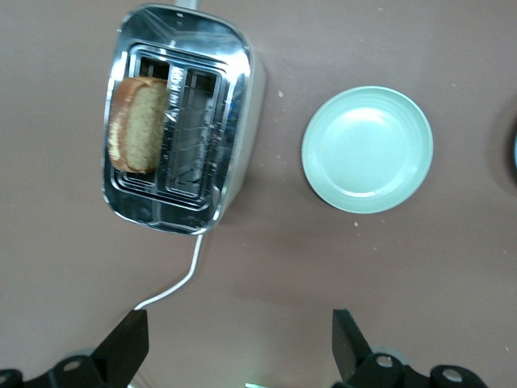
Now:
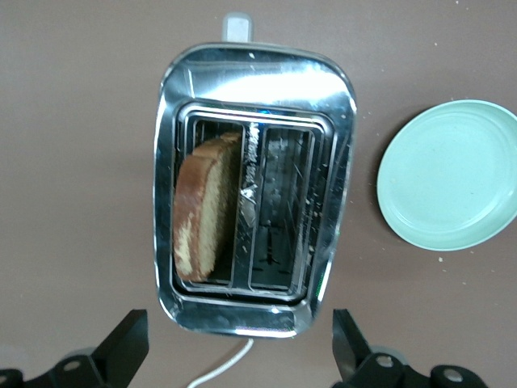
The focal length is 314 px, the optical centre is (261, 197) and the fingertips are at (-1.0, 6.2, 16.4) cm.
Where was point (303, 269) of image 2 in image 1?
[206, 180]
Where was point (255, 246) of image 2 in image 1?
[175, 159]
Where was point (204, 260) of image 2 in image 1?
[132, 156]
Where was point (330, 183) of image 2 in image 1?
[227, 113]
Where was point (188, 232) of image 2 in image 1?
[117, 125]
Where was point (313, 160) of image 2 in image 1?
[218, 96]
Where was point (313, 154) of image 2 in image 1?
[218, 92]
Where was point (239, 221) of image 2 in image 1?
[163, 135]
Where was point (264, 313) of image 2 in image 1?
[175, 209]
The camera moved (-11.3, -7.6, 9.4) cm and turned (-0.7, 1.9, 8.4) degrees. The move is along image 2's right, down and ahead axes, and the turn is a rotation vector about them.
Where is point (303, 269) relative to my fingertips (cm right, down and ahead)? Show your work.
Same point in image 1: (206, 180)
Lens distortion: small
With the camera's turn undone = (206, 180) rotated by (0.7, -1.9, -8.4) degrees = (193, 185)
Parallax in x = 193 - 303 = -110 px
Pixels from centre = 193 - 261 = -68 px
Depth = (focal length * move right - pixels from centre * move ahead) / parallax = (314 * (-11.3) - (-68) * 9.4) / (-110) = (-3548.2 - (-639.2)) / (-110) = -2909 / (-110) = 26.4 cm
Right of the camera = (x - centre x) * depth / focal length = (303 - 261) * 26.4 / 314 = 3.5 cm
Down from the camera = (y - centre y) * depth / focal length = (269 - 197) * 26.4 / 314 = 6.1 cm
From the fingertips = (right, down, depth) - fingertips = (3.5, 6.1, 26.4) - (-1.0, 6.2, 16.4) = (4.5, -0.1, 10.0) cm
Between the fingers? no
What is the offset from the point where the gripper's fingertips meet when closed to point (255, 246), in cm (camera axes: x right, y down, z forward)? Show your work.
Same point in image 1: (175, 159)
Lens distortion: small
With the camera's turn undone = (175, 159) rotated by (0.7, -1.9, -8.4) degrees = (159, 169)
Parallax in x = 159 - 255 = -96 px
Pixels from centre = 159 - 261 = -102 px
Depth = (focal length * move right - pixels from centre * move ahead) / parallax = (314 * (-11.3) - (-102) * 9.4) / (-96) = (-3548.2 - (-958.8)) / (-96) = -2589.4 / (-96) = 27.0 cm
Right of the camera = (x - centre x) * depth / focal length = (255 - 261) * 27.0 / 314 = -0.5 cm
Down from the camera = (y - centre y) * depth / focal length = (246 - 197) * 27.0 / 314 = 4.2 cm
From the fingertips = (right, down, depth) - fingertips = (-0.5, 4.2, 27.0) - (-1.0, 6.2, 16.4) = (0.5, -2.0, 10.6) cm
Between the fingers? no
